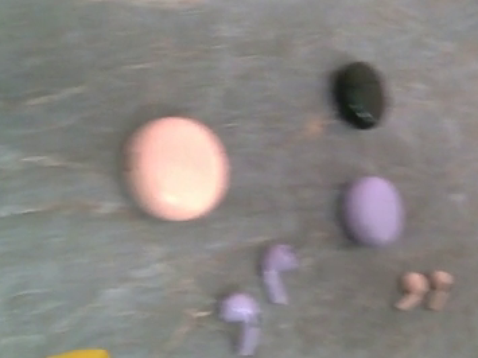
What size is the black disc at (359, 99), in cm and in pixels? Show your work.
True size ≈ 4.6 cm
Opposite edges: (359, 62), (359, 128)
Apparent size = 128 - 62 = 66 px
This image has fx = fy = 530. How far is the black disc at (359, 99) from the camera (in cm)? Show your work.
Depth = focal length · true size / apparent size = 530 · 4.6 / 66 = 36.9 cm
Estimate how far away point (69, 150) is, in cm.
22.7
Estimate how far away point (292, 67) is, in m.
0.347
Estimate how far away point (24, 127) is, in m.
0.215
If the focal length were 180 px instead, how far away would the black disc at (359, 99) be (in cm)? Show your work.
Depth = focal length · true size / apparent size = 180 · 4.6 / 66 = 12.5 cm
